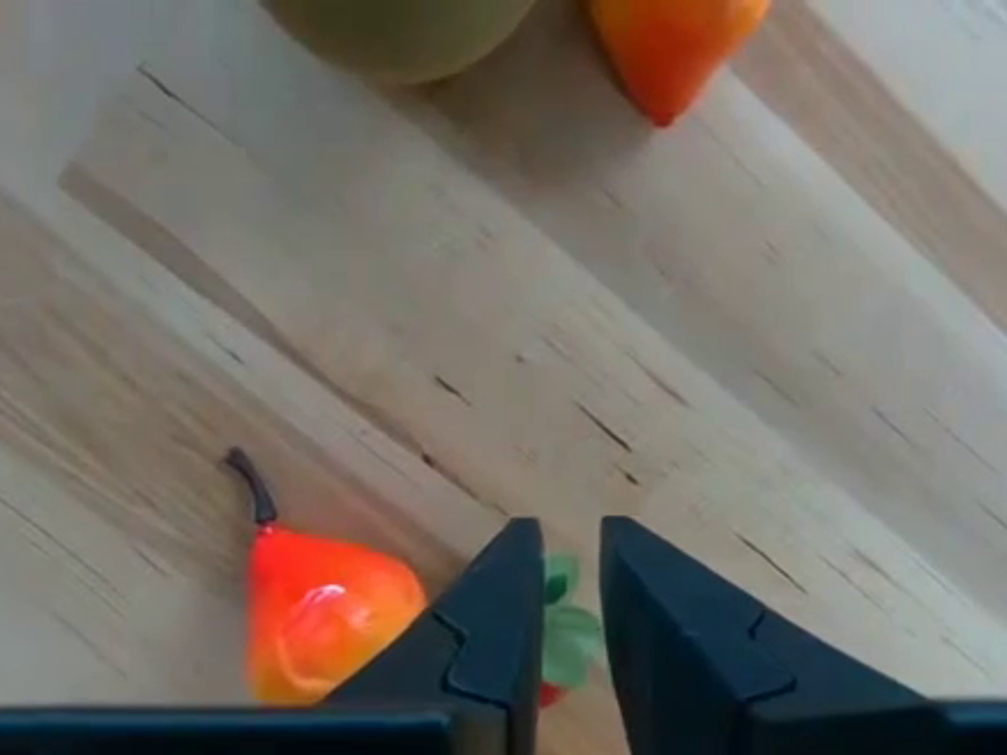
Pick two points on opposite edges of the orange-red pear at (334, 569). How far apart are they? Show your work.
Real size ≈ 2.6 cm
Edges: (250, 578), (403, 563)
Size in pixels = √((403 - 250)² + (578 - 563)²) = 154 px
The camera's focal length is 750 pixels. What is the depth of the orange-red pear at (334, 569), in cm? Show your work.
Distance from the camera = focal length × real size / size in pixels = 750 × 2.6 / 154 = 12.7 cm
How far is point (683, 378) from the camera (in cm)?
14.0
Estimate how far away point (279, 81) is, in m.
0.126
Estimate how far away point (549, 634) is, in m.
0.144
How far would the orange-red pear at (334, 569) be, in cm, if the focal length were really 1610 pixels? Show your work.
Distance from the camera = focal length × real size / size in pixels = 1610 × 2.6 / 154 = 27.2 cm
